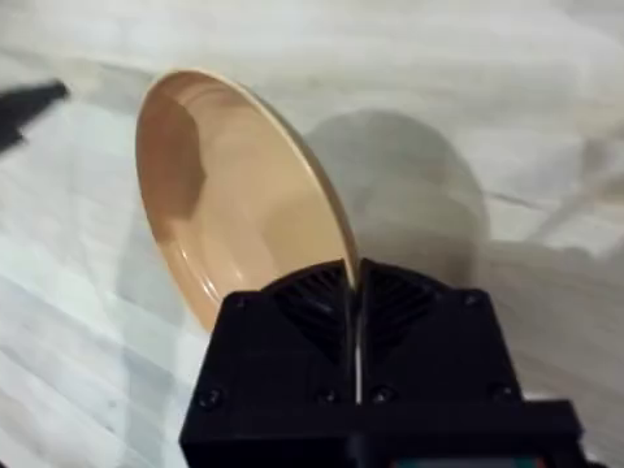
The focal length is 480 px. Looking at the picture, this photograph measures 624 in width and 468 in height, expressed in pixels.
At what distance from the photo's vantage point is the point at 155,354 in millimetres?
466

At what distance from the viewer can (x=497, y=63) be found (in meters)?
0.294

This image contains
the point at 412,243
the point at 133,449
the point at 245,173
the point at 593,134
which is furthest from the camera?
the point at 133,449

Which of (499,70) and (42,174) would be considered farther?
(42,174)

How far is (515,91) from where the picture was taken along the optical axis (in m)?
0.288

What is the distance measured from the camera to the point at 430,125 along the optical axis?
0.318 m

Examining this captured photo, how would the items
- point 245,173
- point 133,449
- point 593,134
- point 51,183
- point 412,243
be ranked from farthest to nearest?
point 51,183
point 133,449
point 412,243
point 593,134
point 245,173

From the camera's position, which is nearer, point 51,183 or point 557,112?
point 557,112

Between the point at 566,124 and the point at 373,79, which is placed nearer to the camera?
the point at 566,124

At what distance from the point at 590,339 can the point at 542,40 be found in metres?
0.182

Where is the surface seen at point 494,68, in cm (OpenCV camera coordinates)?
(11.7, -10.6, 29.5)

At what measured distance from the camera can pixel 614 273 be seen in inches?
10.17

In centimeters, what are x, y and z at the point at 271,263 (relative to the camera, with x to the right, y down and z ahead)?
(-1.9, 1.4, 23.3)

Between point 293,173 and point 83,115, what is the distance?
1.345ft

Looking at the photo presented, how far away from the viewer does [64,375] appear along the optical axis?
545 millimetres

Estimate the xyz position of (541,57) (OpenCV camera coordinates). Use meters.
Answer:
(0.140, -0.108, 0.279)

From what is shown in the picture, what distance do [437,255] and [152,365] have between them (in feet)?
0.990

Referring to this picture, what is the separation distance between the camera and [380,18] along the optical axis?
33.9 cm

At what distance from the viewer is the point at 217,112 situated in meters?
0.222

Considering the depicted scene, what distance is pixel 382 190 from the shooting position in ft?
1.106

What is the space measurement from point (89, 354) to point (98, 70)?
0.980 ft

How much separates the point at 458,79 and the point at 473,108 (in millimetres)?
23

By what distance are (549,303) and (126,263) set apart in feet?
1.277
